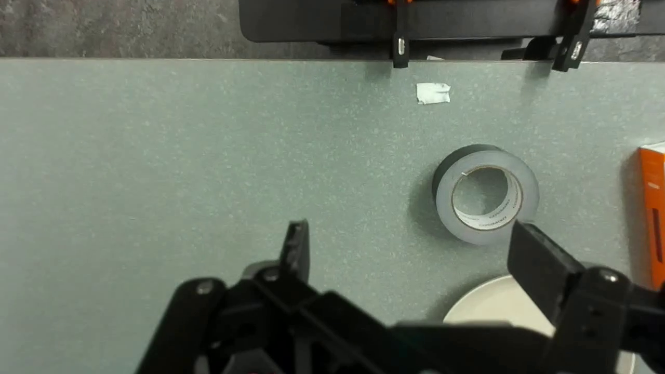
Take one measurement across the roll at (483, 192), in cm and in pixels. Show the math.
Physical size ≈ 11.8 cm
Endpoints: (445, 226), (521, 160)
Apparent size = √((521 - 445)² + (226 - 160)²) = 101 px
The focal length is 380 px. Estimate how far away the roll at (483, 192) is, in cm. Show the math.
Depth = focal length × physical size / apparent size = 380 × 11.8 / 101 = 44.4 cm
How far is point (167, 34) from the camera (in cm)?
130.8
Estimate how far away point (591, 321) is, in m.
0.088
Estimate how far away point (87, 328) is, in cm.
66.6
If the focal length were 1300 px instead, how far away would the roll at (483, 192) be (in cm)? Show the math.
Depth = focal length × physical size / apparent size = 1300 × 11.8 / 101 = 151.9 cm
